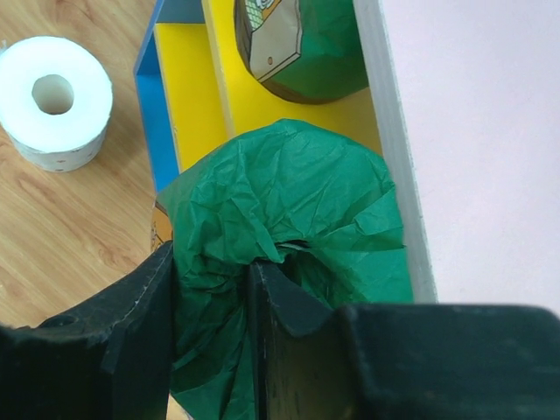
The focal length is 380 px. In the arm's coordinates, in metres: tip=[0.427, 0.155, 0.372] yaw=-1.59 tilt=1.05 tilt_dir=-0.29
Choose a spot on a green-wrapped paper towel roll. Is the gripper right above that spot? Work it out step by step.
Green-wrapped paper towel roll: pixel (283, 200)
Spot straight below the gripper: (214, 253)
Offset right in the picture ≈ 0.012 m
Offset up in the picture ≈ 0.017 m
Picture right, in the arm's axes = (cos(yaw), sin(yaw)) = (cos(-1.59), sin(-1.59)) = (-0.019, -1.000)
Picture up, in the arm's axes = (-sin(yaw), cos(yaw)) = (1.000, -0.019)
Move = offset right × picture right + offset up × picture up = 0.012 × (-0.019, -1.000) + 0.017 × (1.000, -0.019) = (0.017, -0.012) m
Target = tip + move = (0.427, 0.155) + (0.017, -0.012) = (0.444, 0.143) m
Distance to move = √(0.017² + (-0.012)²) = 0.021 m
Lined up (within 0.02 m)? 0.021 ≥ 0.02, so no
